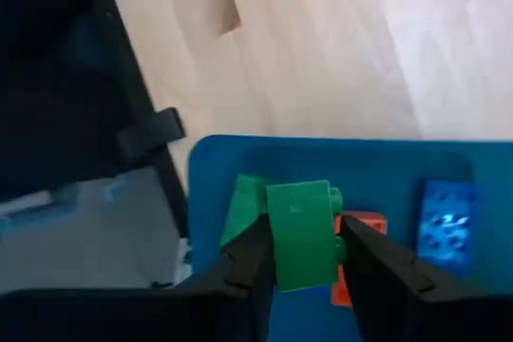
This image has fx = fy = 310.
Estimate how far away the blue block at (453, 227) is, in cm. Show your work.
Actual size ≈ 3.3 cm
Opposite edges: (418, 223), (474, 230)
Size in the image = √((474 - 418)² + (230 - 223)²) = 56 px
Depth = focal length × actual size / size in the image = 310 × 3.3 / 56 = 18.3 cm
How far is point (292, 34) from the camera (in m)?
0.216
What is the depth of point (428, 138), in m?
0.205
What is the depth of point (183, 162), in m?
0.248
